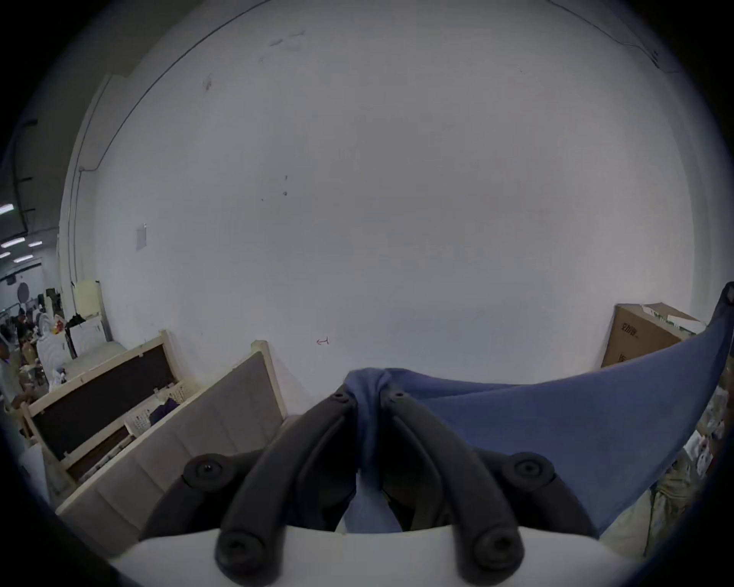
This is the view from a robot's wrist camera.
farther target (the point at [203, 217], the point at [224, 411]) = The point at [203, 217].
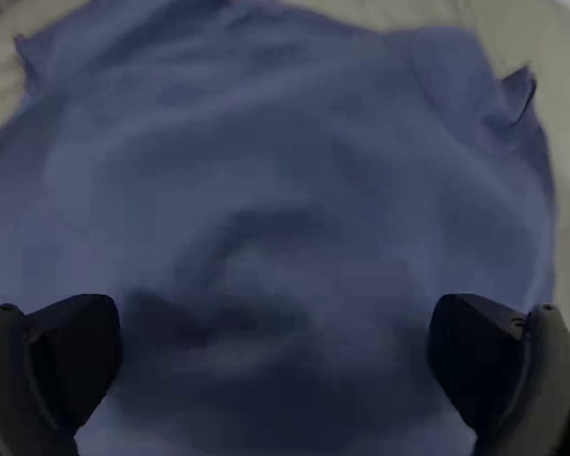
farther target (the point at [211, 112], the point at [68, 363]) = The point at [211, 112].
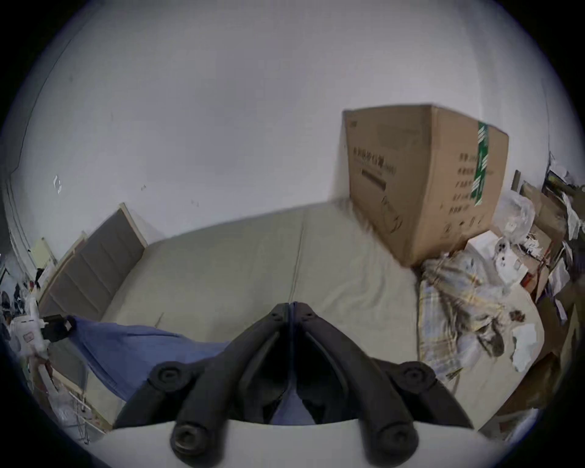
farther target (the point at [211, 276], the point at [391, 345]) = The point at [211, 276].
